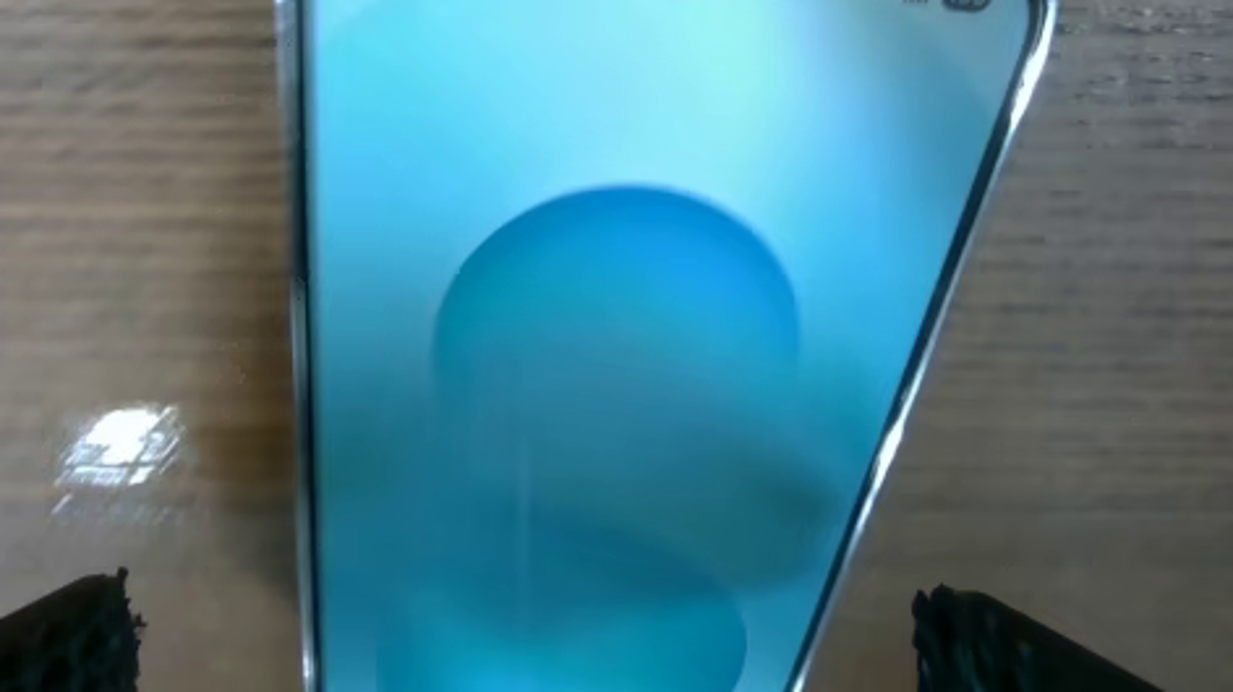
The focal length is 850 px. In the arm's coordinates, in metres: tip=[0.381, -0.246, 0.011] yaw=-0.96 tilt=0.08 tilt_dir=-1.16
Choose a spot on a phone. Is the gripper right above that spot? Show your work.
Phone: pixel (656, 103)
Where the gripper would land: (528, 545)
Gap right in the picture ≈ 0.013 m
Gap up in the picture ≈ 0.055 m
Picture right, in the arm's axes = (cos(yaw), sin(yaw)) = (cos(-0.96), sin(-0.96)) = (0.574, -0.819)
Picture up, in the arm's axes = (-sin(yaw), cos(yaw)) = (0.819, 0.574)
Move = gap right × picture right + gap up × picture up = 0.013 × (0.574, -0.819) + 0.055 × (0.819, 0.574) = (0.053, 0.021) m
New position = tip + move = (0.381, -0.246) + (0.053, 0.021) = (0.434, -0.225) m
Distance to move = √(0.053² + 0.021²) = 0.057 m
Lined up (within 0.02 m)? 0.057 ≥ 0.02, so no
